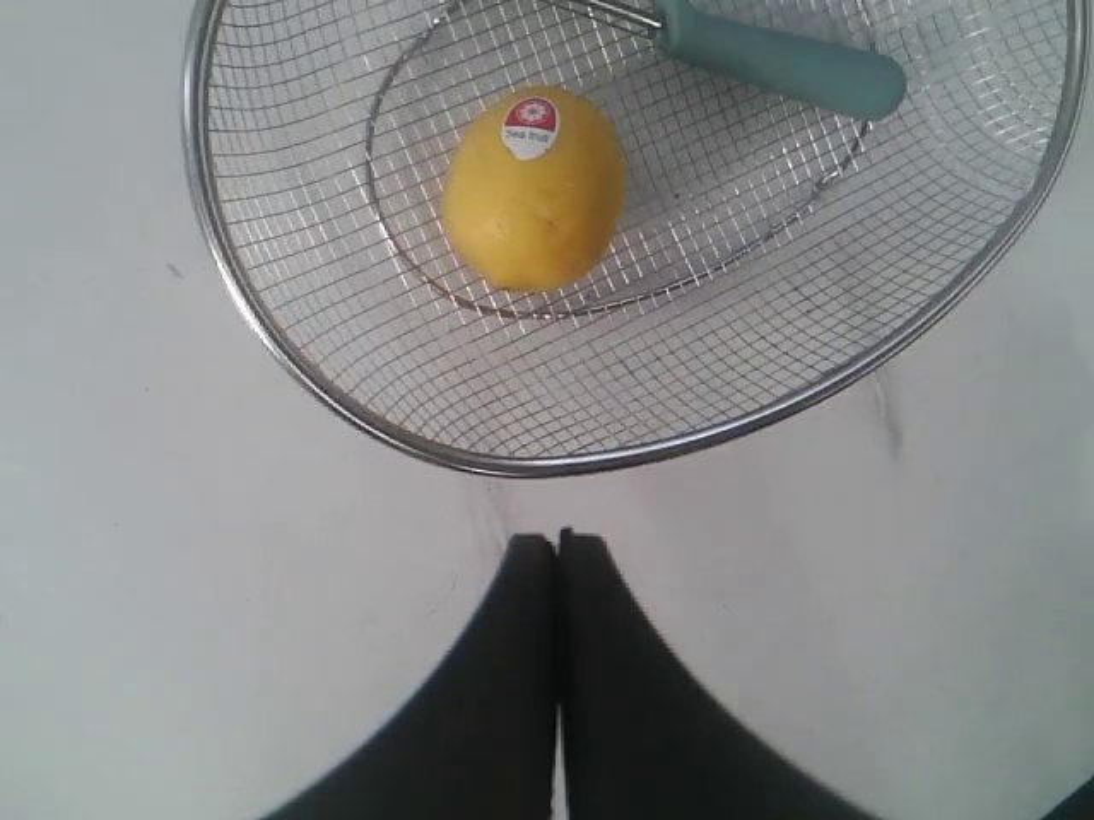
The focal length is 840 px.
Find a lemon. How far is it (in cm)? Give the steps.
Location: (537, 178)
Edge pixels: (500, 288), (570, 95)
Span in pixels = sqrt((570 - 500)^2 + (288 - 95)^2) = 205 px
Physical span ≈ 6.1 cm
Distance from the camera = focal length * physical span / span in pixels = 840 * 6.1 / 205 = 25.0 cm
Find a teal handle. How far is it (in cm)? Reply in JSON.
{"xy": [860, 84], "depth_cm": 31.1}
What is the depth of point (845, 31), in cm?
33.0
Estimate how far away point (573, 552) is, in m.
0.109
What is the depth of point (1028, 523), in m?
0.395
